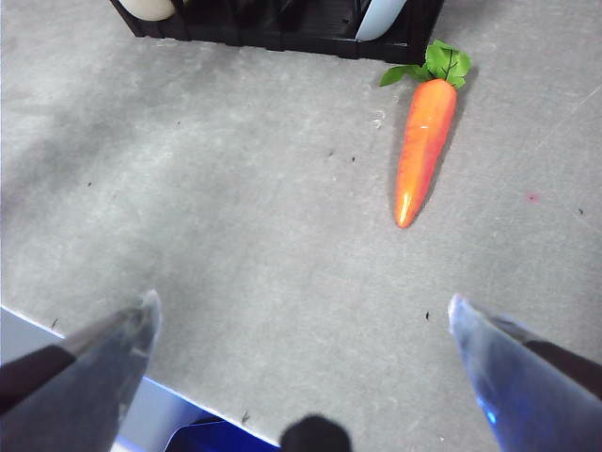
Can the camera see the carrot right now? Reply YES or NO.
YES

